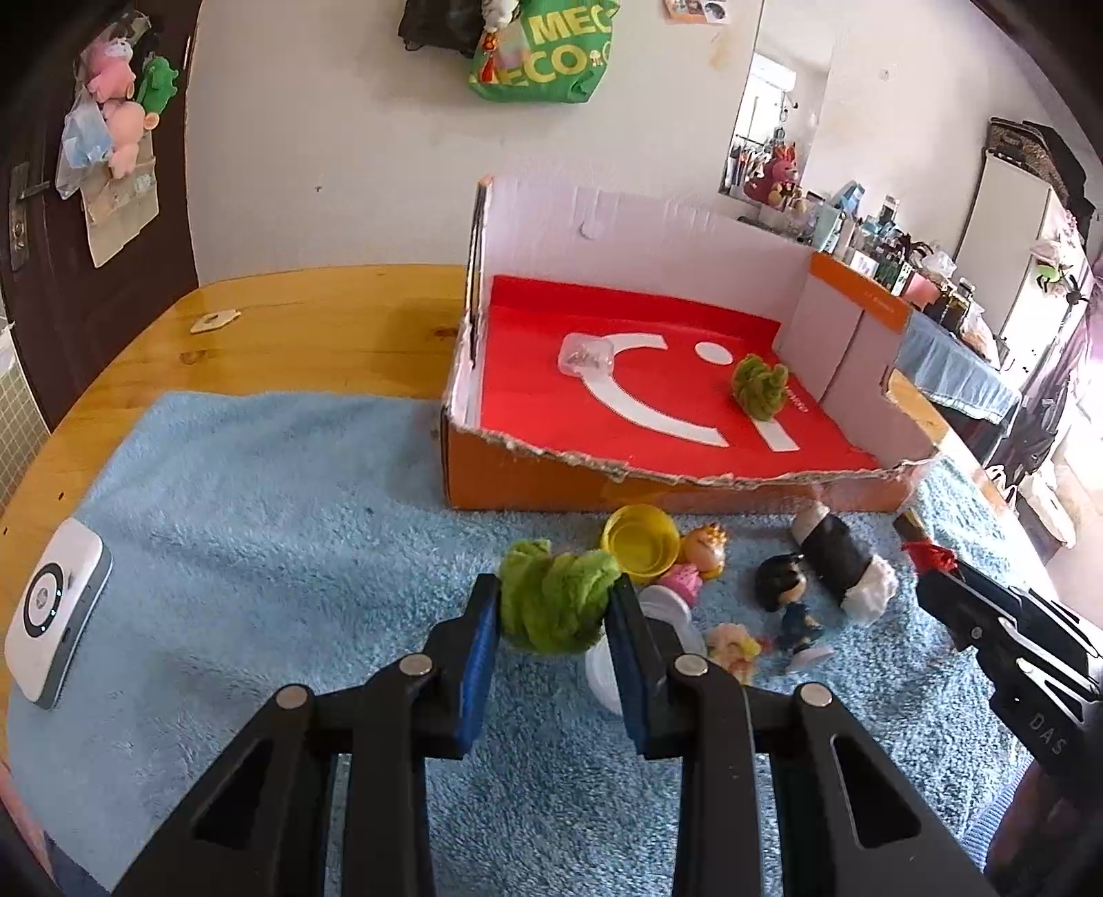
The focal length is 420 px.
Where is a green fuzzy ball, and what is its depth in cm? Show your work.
Location: (553, 599)
Opposite edges: (543, 653), (562, 554)
Size in pixels = √((562 − 543)² + (653 − 554)²) = 101 px
Actual size ≈ 2.7 cm
Distance = focal length × actual size ÷ size in pixels = 420 × 2.7 ÷ 101 = 11.2 cm
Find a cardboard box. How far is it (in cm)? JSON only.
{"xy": [840, 331], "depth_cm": 26.3}
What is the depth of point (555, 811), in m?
0.098
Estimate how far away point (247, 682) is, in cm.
10.5
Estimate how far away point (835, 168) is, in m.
0.909
